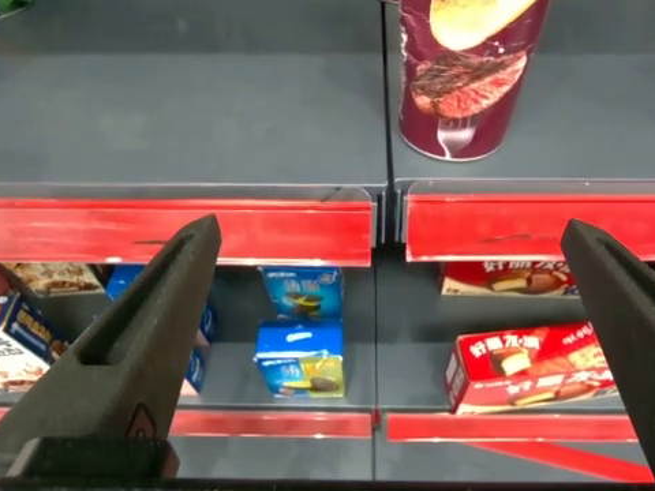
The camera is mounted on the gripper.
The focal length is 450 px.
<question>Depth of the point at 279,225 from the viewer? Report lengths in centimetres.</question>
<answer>About 25.5 centimetres from the camera.</answer>
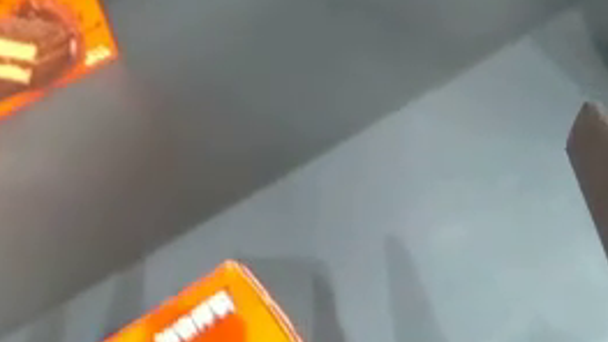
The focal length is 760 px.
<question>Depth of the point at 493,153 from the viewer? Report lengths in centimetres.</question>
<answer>About 36.2 centimetres from the camera.</answer>
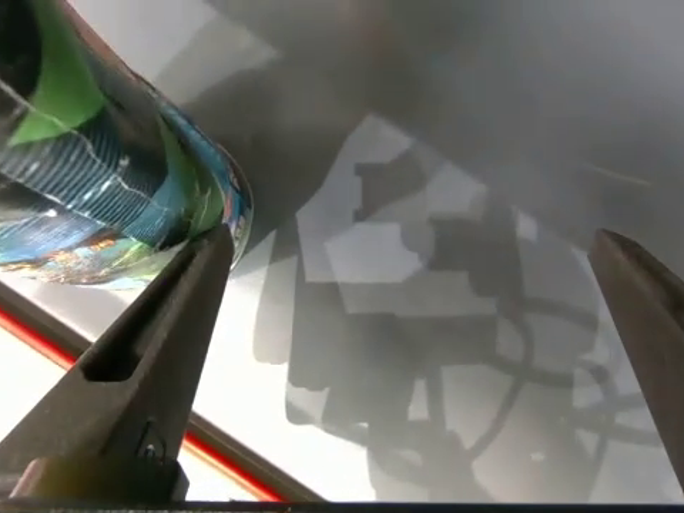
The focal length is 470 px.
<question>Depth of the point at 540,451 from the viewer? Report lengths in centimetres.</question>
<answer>About 18.8 centimetres from the camera.</answer>
